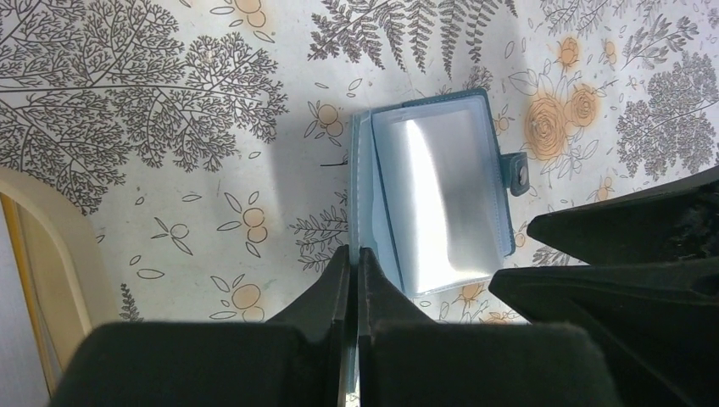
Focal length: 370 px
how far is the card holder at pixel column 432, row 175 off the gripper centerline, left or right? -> Just about 3.8cm right.
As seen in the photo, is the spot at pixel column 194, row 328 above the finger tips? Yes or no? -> No.
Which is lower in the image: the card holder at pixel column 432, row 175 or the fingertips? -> In the image, the fingertips appear lower than the card holder at pixel column 432, row 175.
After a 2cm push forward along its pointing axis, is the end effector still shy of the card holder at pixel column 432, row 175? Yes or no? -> yes
